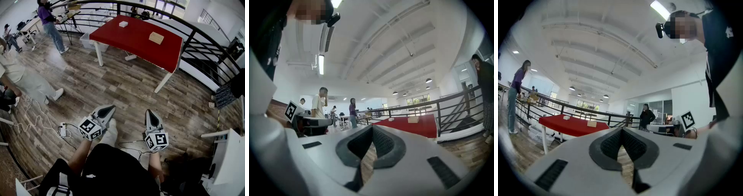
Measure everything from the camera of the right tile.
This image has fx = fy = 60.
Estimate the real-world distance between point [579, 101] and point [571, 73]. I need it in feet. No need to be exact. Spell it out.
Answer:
Eleven feet
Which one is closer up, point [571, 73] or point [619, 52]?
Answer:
Point [619, 52]
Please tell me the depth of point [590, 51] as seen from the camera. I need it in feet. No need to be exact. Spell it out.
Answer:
Seven feet
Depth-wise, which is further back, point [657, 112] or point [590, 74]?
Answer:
Point [590, 74]
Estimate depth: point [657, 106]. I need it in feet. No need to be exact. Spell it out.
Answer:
Thirteen feet
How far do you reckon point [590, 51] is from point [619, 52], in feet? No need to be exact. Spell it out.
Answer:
Five feet
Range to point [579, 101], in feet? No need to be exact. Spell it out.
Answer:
Twenty feet
